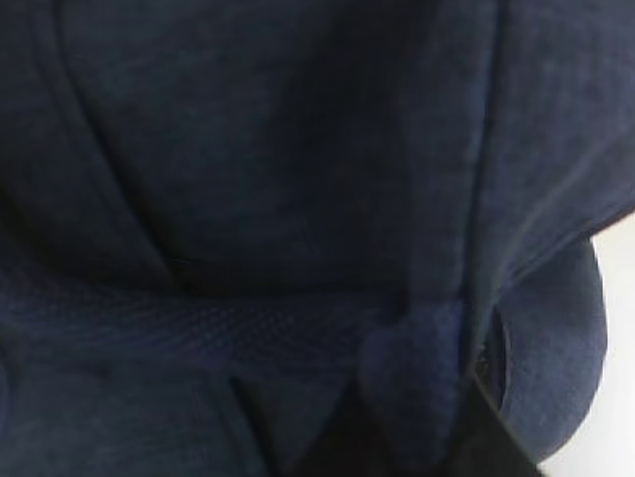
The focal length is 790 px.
Seen from the camera, the spot at pixel column 627, row 253 lies at a depth of 34.0 cm.
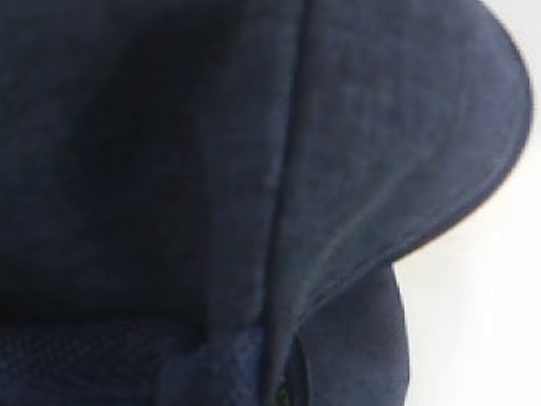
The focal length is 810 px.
Seen from the camera, the spot at pixel column 479, row 226 lies at a depth of 37.0 cm.
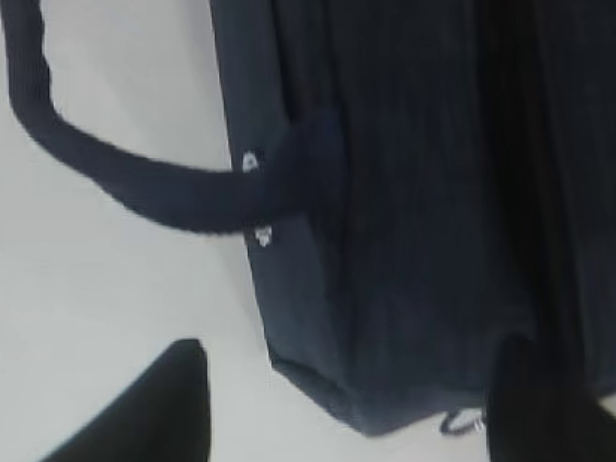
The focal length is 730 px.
Seen from the camera, the spot at pixel column 82, row 291 lies at a depth of 32.8 cm.
